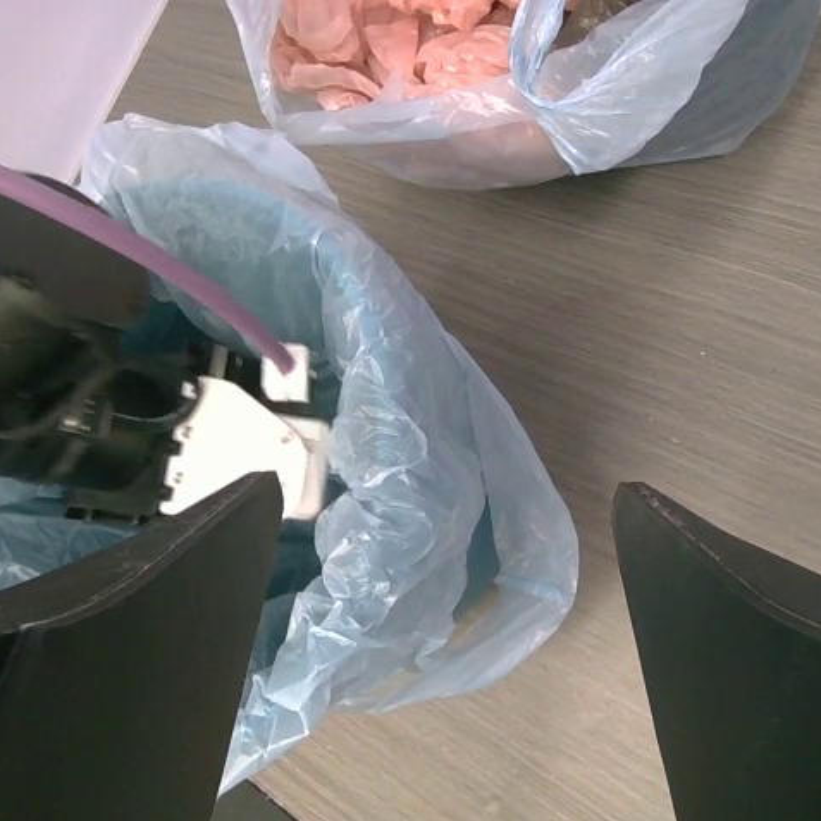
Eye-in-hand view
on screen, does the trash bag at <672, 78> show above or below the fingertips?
above
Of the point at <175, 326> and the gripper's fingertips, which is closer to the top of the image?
the point at <175, 326>
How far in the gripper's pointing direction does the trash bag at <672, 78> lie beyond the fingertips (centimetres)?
21.0 centimetres
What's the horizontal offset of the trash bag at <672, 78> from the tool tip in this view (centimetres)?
right 9.4 centimetres
